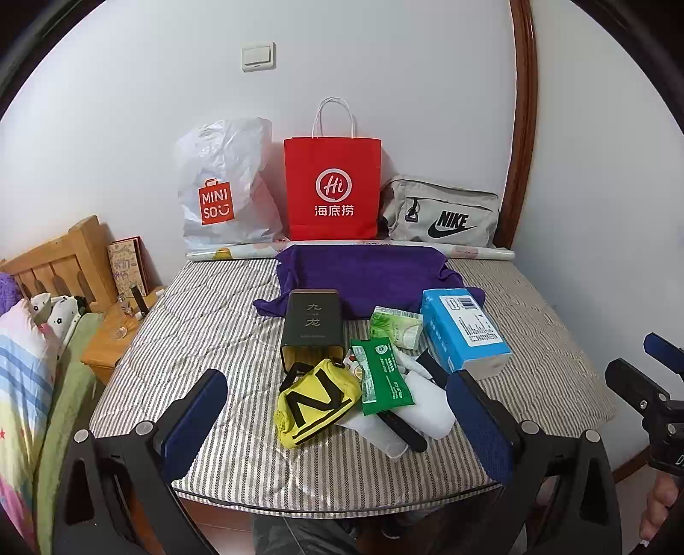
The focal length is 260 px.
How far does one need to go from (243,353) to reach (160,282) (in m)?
0.69

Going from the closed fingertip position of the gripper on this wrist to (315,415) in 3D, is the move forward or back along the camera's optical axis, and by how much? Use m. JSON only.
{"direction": "forward", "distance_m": 0.132}

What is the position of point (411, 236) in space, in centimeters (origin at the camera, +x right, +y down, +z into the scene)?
(18.7, -15.3, 64.2)

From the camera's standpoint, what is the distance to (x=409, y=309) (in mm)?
443

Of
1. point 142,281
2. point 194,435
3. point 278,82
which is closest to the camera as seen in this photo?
point 194,435

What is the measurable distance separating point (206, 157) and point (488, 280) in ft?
2.38

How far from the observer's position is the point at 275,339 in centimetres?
40.3

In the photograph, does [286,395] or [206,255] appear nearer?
[286,395]

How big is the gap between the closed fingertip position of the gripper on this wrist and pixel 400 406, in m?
0.16

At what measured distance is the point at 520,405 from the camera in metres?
0.29

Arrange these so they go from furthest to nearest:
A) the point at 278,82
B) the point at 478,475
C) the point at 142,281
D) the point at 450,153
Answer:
the point at 142,281 > the point at 450,153 > the point at 278,82 > the point at 478,475

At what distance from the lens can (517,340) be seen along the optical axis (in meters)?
0.40

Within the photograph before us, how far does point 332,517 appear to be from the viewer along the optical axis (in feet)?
0.67

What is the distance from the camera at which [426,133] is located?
0.61 metres

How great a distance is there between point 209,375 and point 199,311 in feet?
1.35

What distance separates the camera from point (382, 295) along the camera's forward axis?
492mm

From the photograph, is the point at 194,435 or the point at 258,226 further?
the point at 258,226

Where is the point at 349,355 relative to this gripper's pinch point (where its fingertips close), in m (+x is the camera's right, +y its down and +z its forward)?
(0.015, 0.041, 0.200)

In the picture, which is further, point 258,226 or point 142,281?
point 142,281

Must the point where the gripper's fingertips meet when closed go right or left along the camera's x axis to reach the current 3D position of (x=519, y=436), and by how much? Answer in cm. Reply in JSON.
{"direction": "right", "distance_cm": 5.7}

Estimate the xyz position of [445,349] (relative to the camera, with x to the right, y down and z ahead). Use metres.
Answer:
(0.155, 0.076, 0.350)

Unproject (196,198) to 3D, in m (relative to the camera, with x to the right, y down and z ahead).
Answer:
(-0.334, -0.231, 0.526)

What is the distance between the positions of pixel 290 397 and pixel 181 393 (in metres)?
0.17

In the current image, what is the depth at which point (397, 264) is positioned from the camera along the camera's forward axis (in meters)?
0.59

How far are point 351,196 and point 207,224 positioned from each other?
0.35 meters

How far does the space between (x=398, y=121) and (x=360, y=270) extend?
17.52 inches

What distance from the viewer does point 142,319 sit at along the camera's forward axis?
2.179ft
